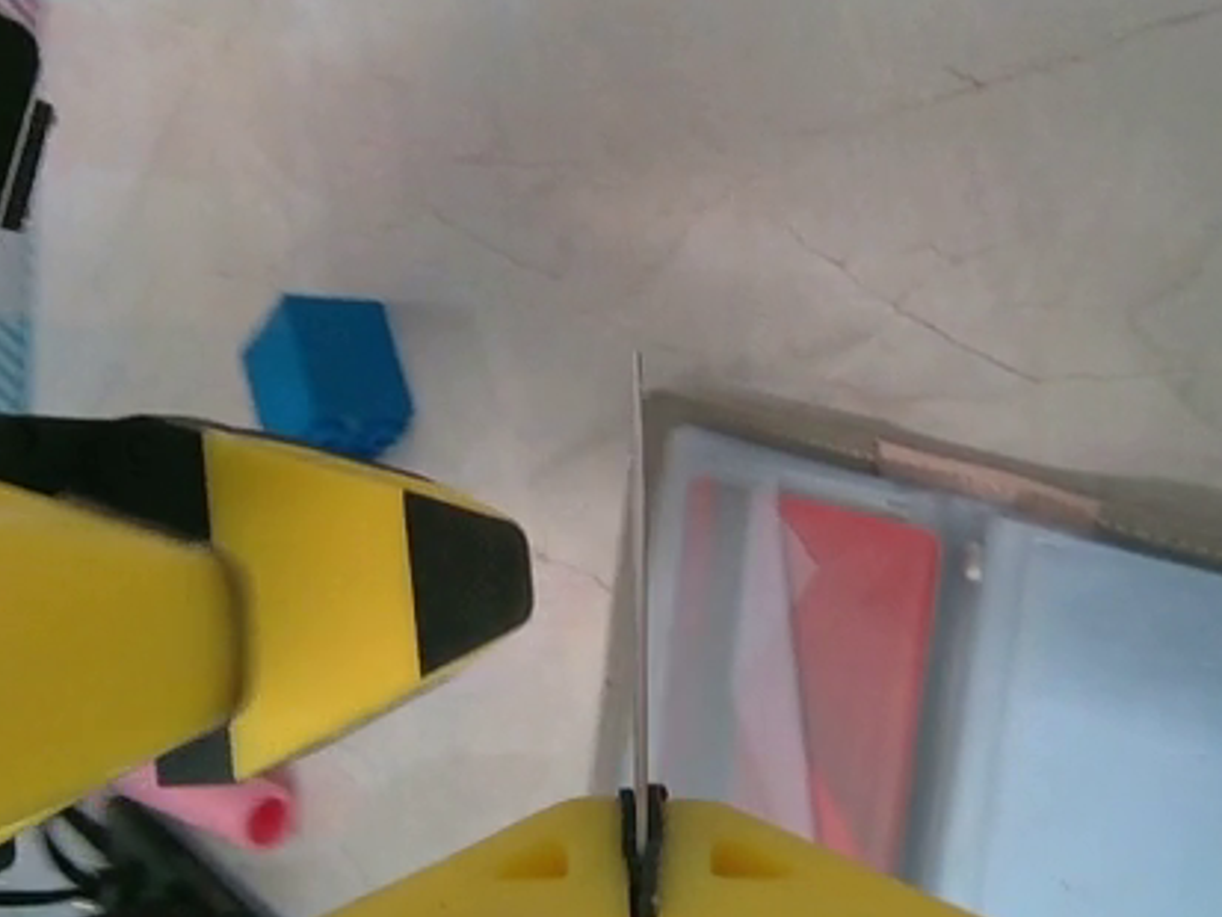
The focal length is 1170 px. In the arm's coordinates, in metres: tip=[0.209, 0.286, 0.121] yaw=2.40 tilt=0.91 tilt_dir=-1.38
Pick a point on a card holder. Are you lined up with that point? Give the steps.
Card holder: pixel (1173, 735)
Where the gripper would land if lowered vertically: (1169, 684)
Gap right in the picture ≈ 0.000 m
Gap up in the picture ≈ -0.007 m
Picture right, in the arm's axes = (cos(yaw), sin(yaw)) = (cos(2.40), sin(2.40)) = (-0.737, 0.675)
Picture up, in the arm's axes = (-sin(yaw), cos(yaw)) = (-0.675, -0.737)
Move = gap right × picture right + gap up × picture up = 0.000 × (-0.737, 0.675) + (-0.007) × (-0.675, -0.737) = (0.005, 0.005) m
Goal = tip + move = (0.209, 0.286) + (0.005, 0.005) = (0.214, 0.291) m
Length of the move = √(0.005² + 0.005²) = 0.007 m
Lined up (within 0.02 m)? 0.007 < 0.02, so yes
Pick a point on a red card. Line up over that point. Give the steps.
Red card: pixel (853, 601)
Where the gripper would land if lowered vertically: (1169, 684)
Gap right in the picture ≈ -0.056 m
Gap up in the picture ≈ 0.007 m
Picture right, in the arm's axes = (cos(yaw), sin(yaw)) = (cos(2.40), sin(2.40)) = (-0.737, 0.675)
Picture up, in the arm's axes = (-sin(yaw), cos(yaw)) = (-0.675, -0.737)
Move = gap right × picture right + gap up × picture up = -0.056 × (-0.737, 0.675) + 0.007 × (-0.675, -0.737) = (0.037, -0.043) m
Goal = tip + move = (0.209, 0.286) + (0.037, -0.043) = (0.246, 0.243) m
Length of the move = √(0.037² + (-0.043)²) = 0.057 m
Lined up before the move (within 0.02 m)? 0.057 ≥ 0.02, so no
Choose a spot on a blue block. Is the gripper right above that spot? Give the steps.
Blue block: pixel (326, 371)
Where the gripper would land if lowered vertically: (1169, 684)
Gap right in the picture ≈ -0.214 m
Gap up in the picture ≈ 0.059 m
Picture right, in the arm's axes = (cos(yaw), sin(yaw)) = (cos(2.40), sin(2.40)) = (-0.737, 0.675)
Picture up, in the arm's axes = (-sin(yaw), cos(yaw)) = (-0.675, -0.737)
Move = gap right × picture right + gap up × picture up = -0.214 × (-0.737, 0.675) + 0.059 × (-0.675, -0.737) = (0.118, -0.188) m
Goal = tip + move = (0.209, 0.286) + (0.118, -0.188) = (0.327, 0.098) m
Length of the move = √(0.118² + (-0.188)²) = 0.222 m
Lined up (within 0.02 m)? 0.222 ≥ 0.02, so no
